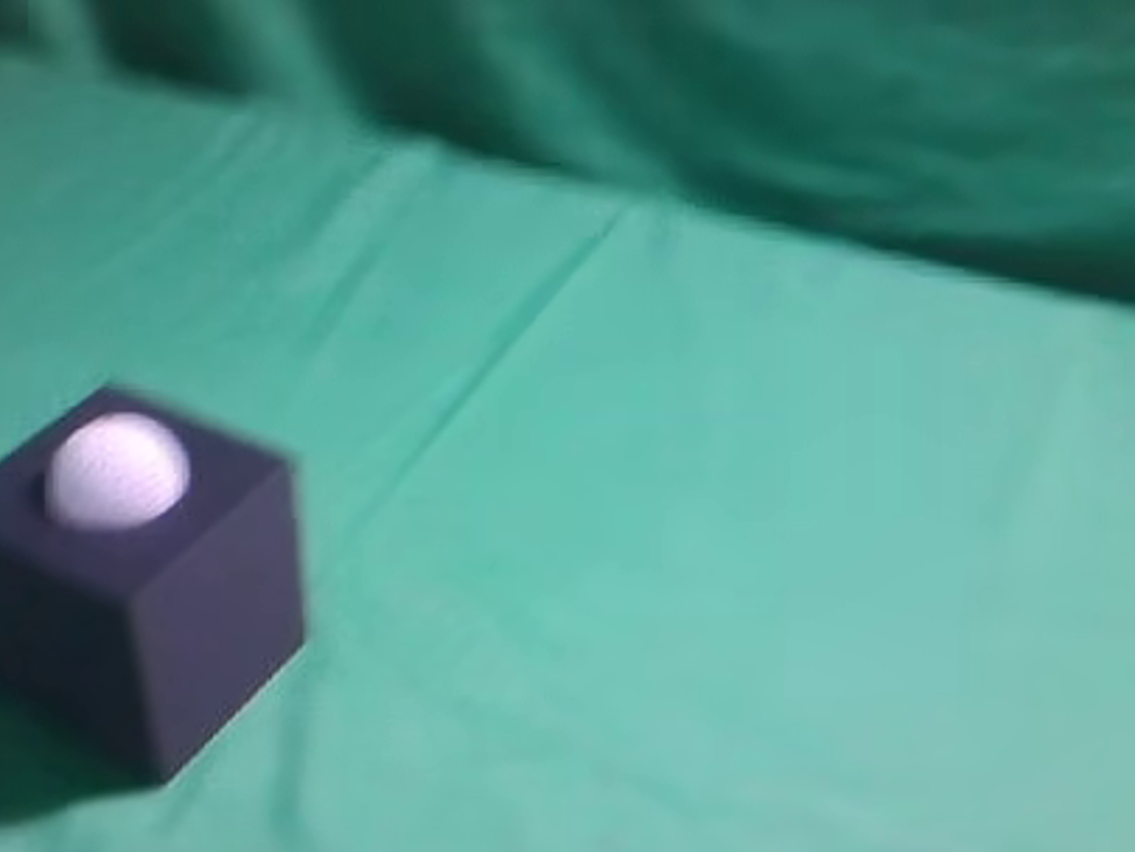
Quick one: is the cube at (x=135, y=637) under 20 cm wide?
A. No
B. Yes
B.

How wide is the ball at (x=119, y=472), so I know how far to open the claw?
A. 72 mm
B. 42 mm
B.

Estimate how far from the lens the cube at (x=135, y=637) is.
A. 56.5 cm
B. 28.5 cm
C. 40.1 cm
C.

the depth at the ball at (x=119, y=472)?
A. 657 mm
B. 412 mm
B.

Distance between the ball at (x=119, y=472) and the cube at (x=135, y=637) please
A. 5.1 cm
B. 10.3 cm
A.

